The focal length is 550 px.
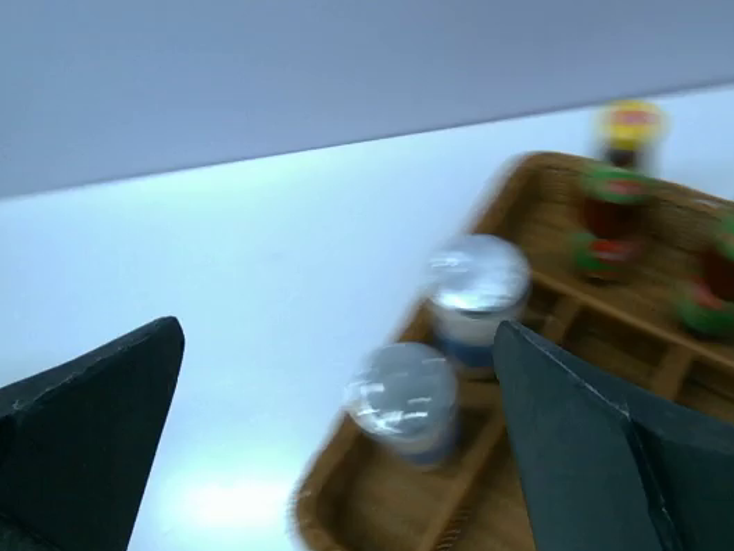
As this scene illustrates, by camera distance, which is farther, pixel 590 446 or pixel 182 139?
pixel 182 139

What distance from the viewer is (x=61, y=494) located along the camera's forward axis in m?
0.091

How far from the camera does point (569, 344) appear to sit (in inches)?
18.11

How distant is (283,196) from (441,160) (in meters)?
0.180

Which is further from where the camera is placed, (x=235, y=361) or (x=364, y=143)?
(x=364, y=143)

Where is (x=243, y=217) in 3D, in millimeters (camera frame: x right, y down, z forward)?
(-139, -66, 611)

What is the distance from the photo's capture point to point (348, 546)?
0.426 meters

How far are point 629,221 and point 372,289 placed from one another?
9.18 inches

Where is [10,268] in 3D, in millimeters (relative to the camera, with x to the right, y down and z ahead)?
(-438, -9, 654)

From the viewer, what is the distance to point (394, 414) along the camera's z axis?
31.7 cm

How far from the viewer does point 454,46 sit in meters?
0.525

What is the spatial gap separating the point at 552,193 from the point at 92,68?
467 mm

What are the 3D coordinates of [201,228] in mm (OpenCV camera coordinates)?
(-188, -54, 616)

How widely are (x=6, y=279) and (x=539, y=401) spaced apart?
71.3 centimetres

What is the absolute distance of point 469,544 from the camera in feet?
1.345

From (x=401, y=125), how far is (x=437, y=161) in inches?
2.52

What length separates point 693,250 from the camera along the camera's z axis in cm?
46.9

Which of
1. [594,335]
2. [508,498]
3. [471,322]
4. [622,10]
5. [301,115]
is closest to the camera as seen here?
[471,322]

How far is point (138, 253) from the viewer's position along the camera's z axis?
62.0cm

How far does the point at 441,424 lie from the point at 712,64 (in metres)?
0.486

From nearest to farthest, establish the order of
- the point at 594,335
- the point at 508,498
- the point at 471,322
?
the point at 471,322 < the point at 508,498 < the point at 594,335

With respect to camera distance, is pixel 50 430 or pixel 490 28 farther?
pixel 490 28

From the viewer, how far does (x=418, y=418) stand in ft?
1.035
